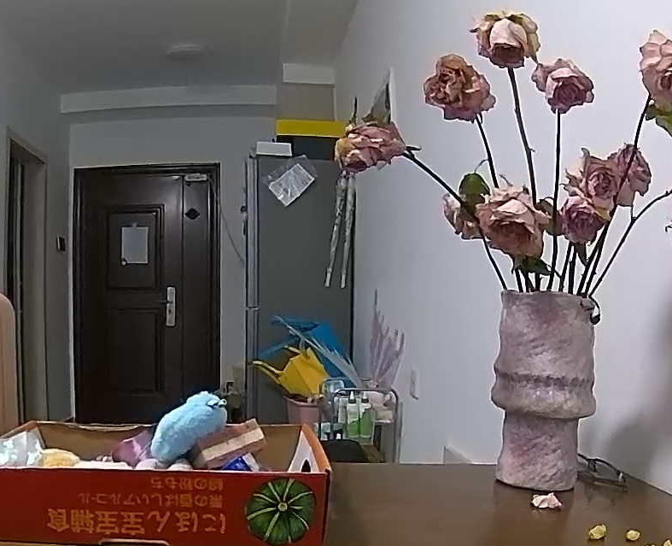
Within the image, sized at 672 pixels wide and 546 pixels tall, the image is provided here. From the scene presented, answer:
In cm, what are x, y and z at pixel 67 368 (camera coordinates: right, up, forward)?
(-206.4, -69.3, 455.4)

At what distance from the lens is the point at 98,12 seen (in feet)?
10.961

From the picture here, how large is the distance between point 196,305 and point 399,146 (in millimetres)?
4448

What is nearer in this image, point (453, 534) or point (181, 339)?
point (453, 534)

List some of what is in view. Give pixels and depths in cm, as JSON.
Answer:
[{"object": "blue plush", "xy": [188, 425], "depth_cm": 56.6}, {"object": "red box", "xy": [139, 520], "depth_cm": 47.2}]

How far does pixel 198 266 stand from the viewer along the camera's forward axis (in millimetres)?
4965

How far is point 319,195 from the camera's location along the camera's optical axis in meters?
3.359

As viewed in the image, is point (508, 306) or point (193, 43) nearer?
point (508, 306)

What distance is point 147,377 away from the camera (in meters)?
4.851

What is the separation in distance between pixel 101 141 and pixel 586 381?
4793 millimetres

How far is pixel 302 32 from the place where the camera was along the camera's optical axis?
3.567 meters

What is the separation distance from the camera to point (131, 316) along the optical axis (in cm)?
485.2

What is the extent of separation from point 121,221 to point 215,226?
75.0cm

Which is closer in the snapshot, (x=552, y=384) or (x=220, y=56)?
(x=552, y=384)

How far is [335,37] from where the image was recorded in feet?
11.769

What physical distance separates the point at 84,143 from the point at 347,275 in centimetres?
273.6

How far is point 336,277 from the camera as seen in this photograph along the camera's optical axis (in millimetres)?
3353

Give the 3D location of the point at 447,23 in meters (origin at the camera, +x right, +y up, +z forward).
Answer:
(0.350, 0.742, 1.755)
